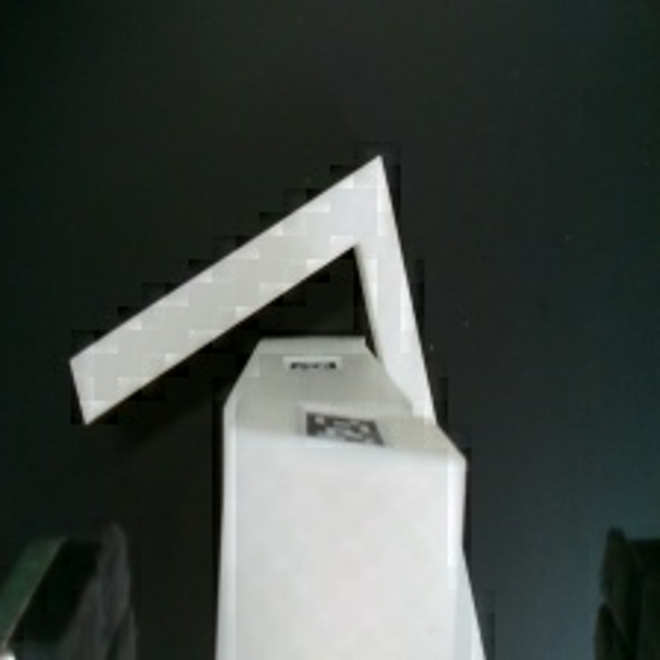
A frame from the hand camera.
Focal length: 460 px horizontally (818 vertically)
[request] As seen in the photo, which lies farther from the camera: the spot at (x=81, y=27) or the spot at (x=366, y=422)? Answer in JSON.
[reply] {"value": "spot at (x=81, y=27)"}
[request] depth of the spot at (x=449, y=623)
Give it in centimetres. Answer in JSON.
[reply] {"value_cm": 10.7}
[request] Where along the depth axis is the spot at (x=349, y=92), counting from the camera (centimetres)? Answer in JSON.
[reply] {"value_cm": 27.0}
[request] Work out how far the spot at (x=131, y=399) is from the camera's viewpoint. Give it in centimetres. Answer in JSON.
[reply] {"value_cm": 26.8}
[request] At what distance from the camera does the spot at (x=620, y=54) appear (centimetres)? Answer in JSON.
[reply] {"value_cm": 27.9}
[request] In this picture, how far from the camera is the spot at (x=213, y=408) (centimetres)? Answer in JSON.
[reply] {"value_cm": 27.1}
